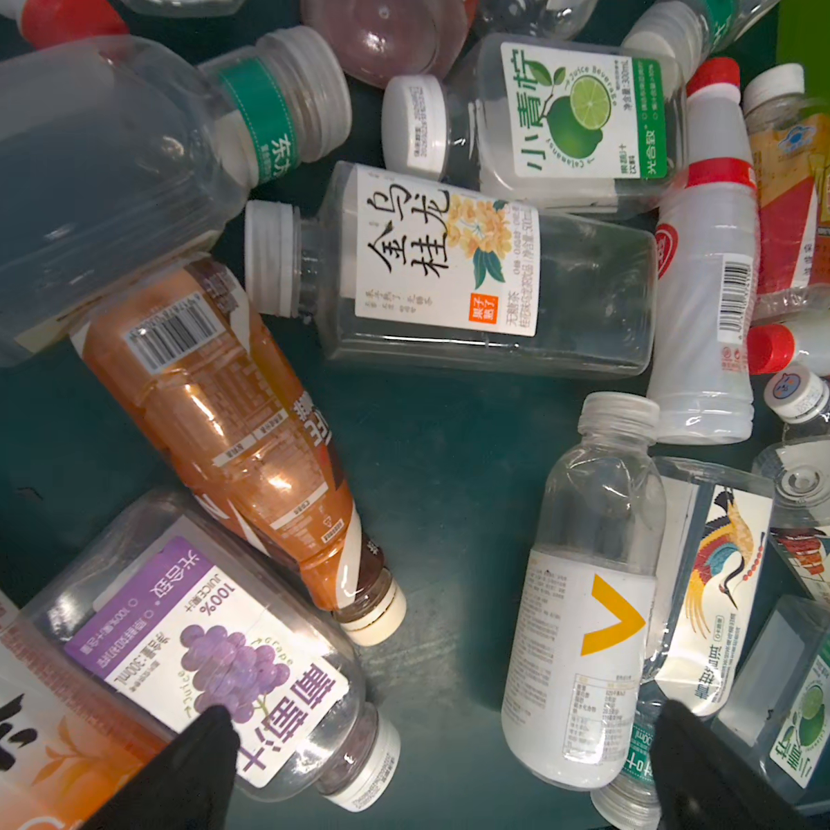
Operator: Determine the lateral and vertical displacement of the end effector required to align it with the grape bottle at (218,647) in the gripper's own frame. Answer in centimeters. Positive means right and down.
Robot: (-8.6, 5.9)
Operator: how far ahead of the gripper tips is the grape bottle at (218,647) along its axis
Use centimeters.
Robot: 6.8
